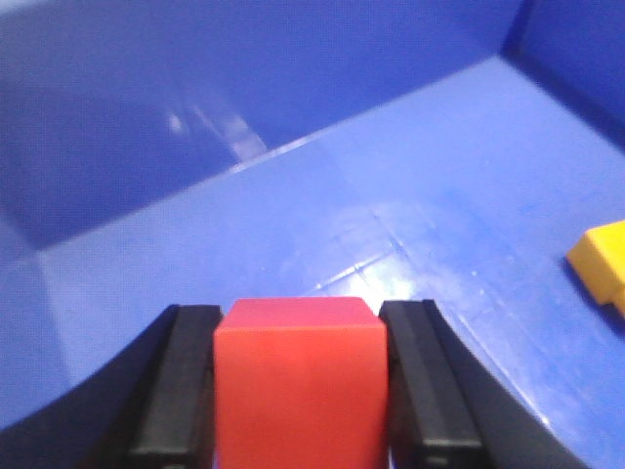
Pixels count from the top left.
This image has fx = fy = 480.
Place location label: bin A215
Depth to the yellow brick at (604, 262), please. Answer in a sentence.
The yellow brick at (604, 262) is at a depth of 266 mm.
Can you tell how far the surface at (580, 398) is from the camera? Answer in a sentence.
The camera is separated from the surface at (580, 398) by 250 mm.
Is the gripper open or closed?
It is closed around the red block.
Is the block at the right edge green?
No, it's yellow.
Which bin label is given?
The label given is bin A215.
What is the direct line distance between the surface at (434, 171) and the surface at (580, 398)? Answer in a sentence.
Taking depth into account, the surface at (434, 171) and the surface at (580, 398) are 166 mm apart.
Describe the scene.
A dark gripper at the bottom of the view has a red block between its fingers. Behind it is a blue surface with raised blue sides, like the inside of a bin. Part of a yellow object shows at the right edge.
